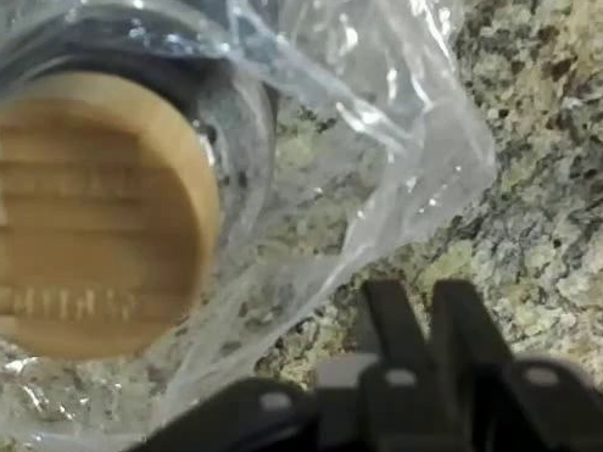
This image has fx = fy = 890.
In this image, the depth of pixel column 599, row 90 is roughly 0.376 m.
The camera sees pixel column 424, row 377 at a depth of 0.132 m.
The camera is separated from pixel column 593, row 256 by 0.403 m.
